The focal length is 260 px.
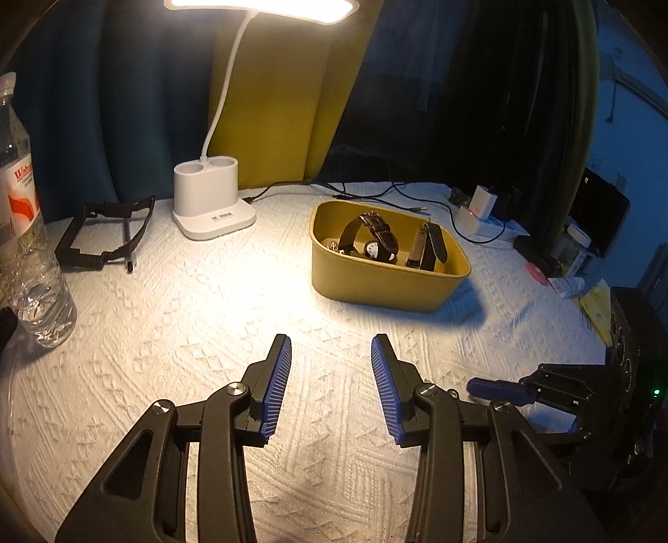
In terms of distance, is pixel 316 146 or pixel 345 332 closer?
pixel 345 332

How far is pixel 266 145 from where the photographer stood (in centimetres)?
36.3

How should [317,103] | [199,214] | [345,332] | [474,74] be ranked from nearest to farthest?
[345,332] < [199,214] < [317,103] < [474,74]

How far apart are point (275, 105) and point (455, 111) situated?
709 mm

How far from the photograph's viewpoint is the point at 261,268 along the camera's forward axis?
258 mm

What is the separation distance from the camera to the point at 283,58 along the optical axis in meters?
0.262

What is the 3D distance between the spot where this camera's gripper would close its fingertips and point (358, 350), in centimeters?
8.2

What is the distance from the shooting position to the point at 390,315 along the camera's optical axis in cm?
24.1

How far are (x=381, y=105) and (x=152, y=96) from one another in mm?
557

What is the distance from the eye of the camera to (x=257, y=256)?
272 mm

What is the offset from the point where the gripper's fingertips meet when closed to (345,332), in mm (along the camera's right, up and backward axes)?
(12, -16, -86)

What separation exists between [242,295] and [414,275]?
15.3cm

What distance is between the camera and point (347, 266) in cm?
21.1

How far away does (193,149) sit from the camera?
1.075ft

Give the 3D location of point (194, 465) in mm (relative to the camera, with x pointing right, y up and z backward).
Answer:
(-82, -115, -106)

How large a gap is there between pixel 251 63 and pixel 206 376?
1.237 feet

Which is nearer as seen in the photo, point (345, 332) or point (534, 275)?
point (345, 332)

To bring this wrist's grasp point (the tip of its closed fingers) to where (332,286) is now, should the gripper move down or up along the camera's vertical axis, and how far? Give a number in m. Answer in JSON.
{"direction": "up", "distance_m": 0.023}

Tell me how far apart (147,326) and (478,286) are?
37.7 cm

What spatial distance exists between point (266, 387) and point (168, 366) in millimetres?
125

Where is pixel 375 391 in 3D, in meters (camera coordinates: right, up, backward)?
(0.033, -0.088, -0.176)

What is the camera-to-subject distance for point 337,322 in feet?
0.731

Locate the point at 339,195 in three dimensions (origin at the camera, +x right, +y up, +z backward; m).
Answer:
(0.014, 0.137, -0.440)

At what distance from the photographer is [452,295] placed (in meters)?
0.281

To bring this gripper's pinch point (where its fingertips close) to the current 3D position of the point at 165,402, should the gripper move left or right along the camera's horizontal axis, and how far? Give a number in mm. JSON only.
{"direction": "left", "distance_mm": 56}

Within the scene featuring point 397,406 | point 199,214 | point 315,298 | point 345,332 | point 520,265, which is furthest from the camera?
point 520,265

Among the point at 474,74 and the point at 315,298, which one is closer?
the point at 315,298
